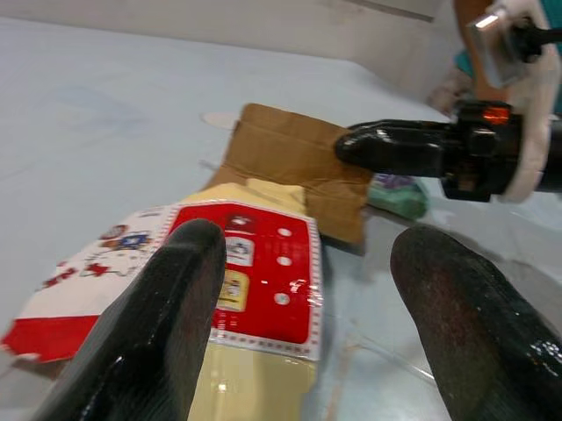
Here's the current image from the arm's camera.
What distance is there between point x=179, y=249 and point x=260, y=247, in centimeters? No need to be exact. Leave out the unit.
10
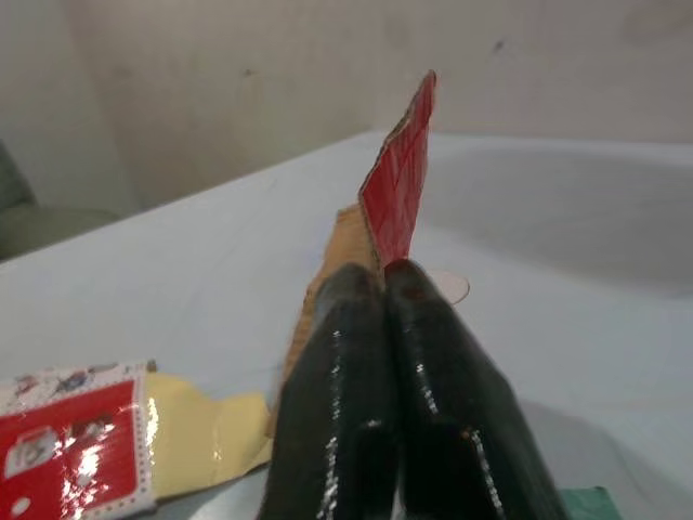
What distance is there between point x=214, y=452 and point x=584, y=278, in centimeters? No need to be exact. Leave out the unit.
25
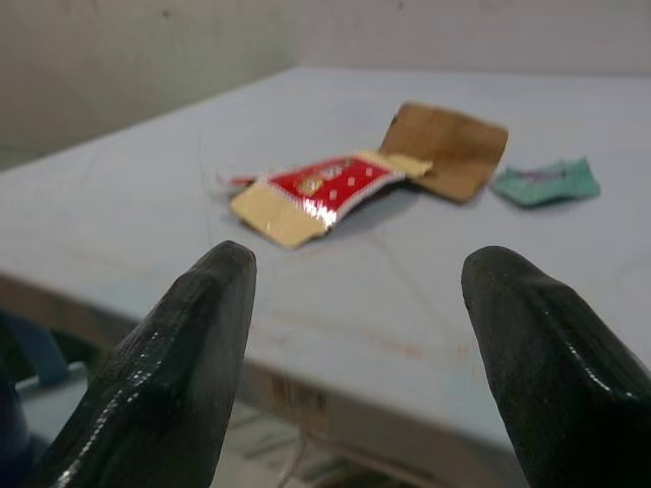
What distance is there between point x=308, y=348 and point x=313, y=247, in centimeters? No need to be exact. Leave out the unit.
9
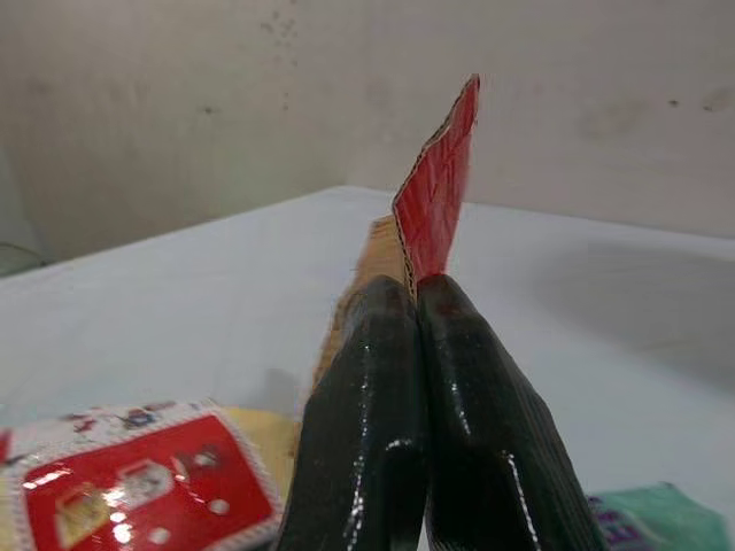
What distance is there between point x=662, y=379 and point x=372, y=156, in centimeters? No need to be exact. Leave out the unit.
62
